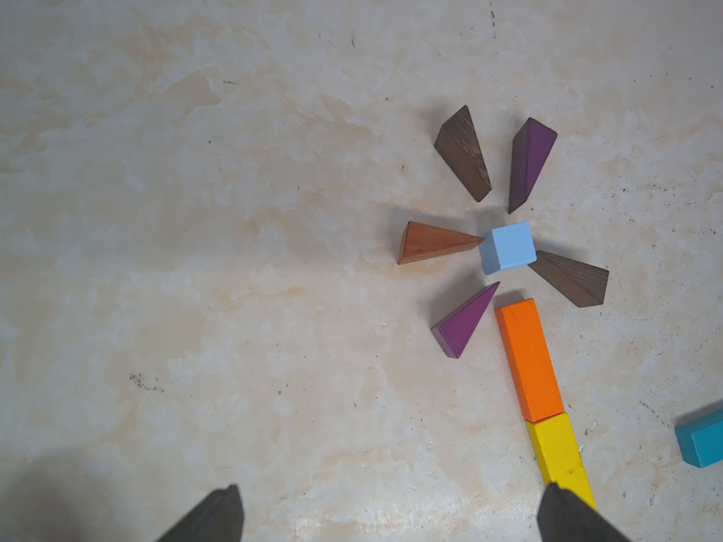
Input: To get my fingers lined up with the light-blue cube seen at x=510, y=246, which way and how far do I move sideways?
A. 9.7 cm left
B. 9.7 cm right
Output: B
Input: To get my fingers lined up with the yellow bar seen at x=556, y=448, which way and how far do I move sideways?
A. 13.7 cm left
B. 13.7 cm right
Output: B
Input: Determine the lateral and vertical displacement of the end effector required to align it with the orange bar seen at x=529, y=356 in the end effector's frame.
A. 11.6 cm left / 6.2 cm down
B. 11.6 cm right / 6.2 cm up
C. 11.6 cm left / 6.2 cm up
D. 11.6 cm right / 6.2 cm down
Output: D
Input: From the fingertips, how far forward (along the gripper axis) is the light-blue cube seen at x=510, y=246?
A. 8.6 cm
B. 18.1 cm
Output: B
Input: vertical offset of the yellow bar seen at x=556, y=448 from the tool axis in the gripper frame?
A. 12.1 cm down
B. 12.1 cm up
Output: A
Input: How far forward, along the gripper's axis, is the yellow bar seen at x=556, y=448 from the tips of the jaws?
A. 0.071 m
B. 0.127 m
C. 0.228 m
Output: B
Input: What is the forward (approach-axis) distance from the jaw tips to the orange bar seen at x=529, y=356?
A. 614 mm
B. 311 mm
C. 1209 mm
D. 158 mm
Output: D
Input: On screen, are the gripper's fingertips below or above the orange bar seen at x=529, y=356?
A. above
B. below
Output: B
